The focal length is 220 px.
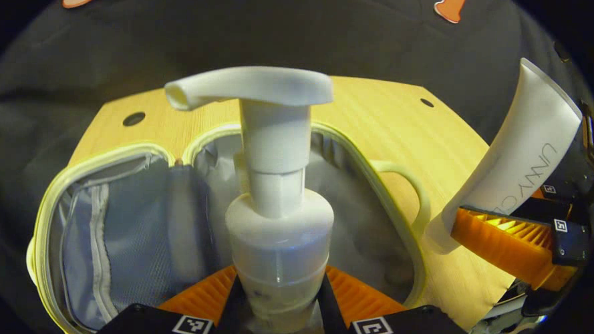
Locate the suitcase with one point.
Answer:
(210, 193)

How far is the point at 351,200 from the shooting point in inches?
10.76

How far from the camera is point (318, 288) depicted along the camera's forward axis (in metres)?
0.11

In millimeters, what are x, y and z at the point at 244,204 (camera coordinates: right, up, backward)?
(-24, -19, -92)

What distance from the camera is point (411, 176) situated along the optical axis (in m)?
0.36

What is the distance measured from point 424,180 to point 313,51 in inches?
17.18

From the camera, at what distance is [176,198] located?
18.6 cm

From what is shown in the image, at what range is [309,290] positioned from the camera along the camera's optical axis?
3.80 inches

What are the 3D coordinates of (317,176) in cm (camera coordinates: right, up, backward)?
(3.0, -1.6, -30.9)

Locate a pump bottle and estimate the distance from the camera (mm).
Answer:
[276,202], 83 mm

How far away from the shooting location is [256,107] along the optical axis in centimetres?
6.6

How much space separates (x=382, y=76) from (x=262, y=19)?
445 mm

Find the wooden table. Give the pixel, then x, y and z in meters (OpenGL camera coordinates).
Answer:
[390, 127], at (0.219, 0.105, -0.460)

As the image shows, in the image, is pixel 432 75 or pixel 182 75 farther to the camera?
pixel 432 75

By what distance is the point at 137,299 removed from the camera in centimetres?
12.9

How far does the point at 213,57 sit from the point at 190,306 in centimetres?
52.9

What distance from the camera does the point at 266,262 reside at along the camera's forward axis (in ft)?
0.26

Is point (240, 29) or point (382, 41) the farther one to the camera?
point (382, 41)

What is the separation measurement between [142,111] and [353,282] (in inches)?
20.91

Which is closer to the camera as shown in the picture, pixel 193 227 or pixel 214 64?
pixel 193 227
